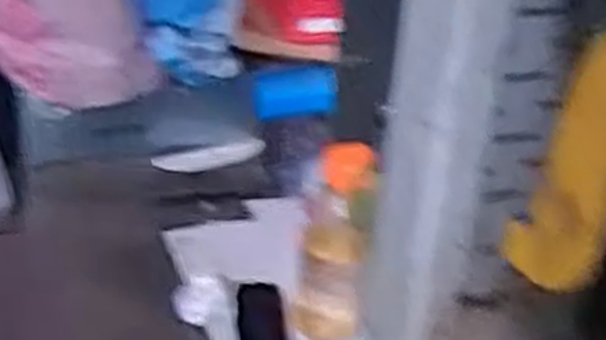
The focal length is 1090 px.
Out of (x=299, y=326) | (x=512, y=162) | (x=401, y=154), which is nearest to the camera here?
(x=401, y=154)

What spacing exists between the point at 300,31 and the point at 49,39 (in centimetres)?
33.2

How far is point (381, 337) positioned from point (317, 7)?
63.3 centimetres

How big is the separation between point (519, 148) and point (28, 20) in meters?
0.61

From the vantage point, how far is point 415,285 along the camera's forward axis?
764mm

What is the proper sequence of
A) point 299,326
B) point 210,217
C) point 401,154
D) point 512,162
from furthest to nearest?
point 210,217, point 299,326, point 512,162, point 401,154

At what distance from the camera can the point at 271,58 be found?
131.3cm

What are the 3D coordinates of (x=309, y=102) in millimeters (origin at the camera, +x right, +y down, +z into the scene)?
(8, -85, 1371)

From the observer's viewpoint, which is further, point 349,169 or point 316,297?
point 316,297

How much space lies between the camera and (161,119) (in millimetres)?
1316

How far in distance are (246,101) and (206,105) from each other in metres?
0.05

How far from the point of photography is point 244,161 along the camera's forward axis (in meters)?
1.36

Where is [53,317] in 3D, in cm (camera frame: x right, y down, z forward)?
(-26.8, 15.8, 116.9)

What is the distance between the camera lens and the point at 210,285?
1090 millimetres

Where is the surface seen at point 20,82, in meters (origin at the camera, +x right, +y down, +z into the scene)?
(-0.333, -0.103, 1.270)

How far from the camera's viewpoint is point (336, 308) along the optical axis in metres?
1.09

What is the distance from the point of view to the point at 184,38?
4.105 feet

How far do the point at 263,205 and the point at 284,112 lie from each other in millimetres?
175

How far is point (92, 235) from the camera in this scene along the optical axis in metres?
1.25

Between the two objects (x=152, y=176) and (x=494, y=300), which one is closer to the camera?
(x=494, y=300)

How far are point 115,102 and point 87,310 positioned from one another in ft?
0.84

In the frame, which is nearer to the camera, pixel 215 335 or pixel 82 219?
pixel 215 335

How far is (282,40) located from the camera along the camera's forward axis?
1360 mm
